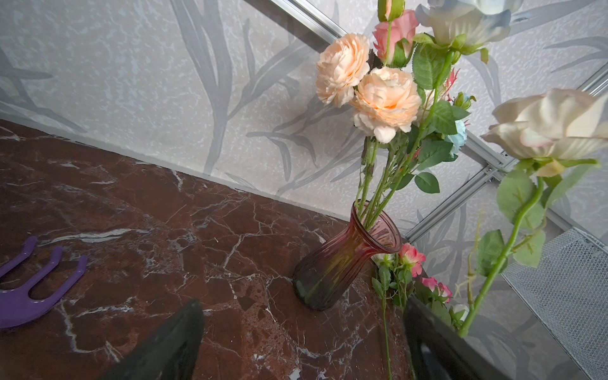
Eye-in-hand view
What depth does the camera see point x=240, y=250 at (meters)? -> 0.439 meters
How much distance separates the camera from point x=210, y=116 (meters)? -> 0.472 meters
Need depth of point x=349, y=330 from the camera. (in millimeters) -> 443 millimeters
